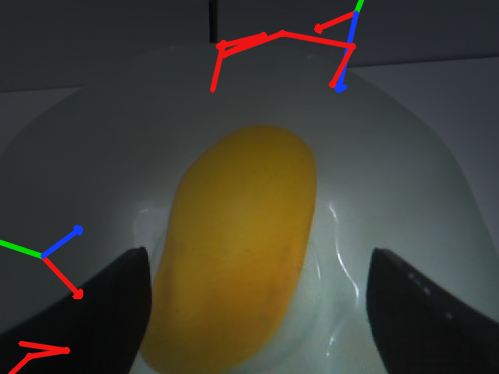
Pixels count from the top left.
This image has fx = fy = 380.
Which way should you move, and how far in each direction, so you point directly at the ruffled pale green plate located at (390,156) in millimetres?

right by 62 mm, up by 19 mm

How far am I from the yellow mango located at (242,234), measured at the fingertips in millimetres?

38 mm

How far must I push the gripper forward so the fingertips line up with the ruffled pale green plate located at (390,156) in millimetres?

71 mm

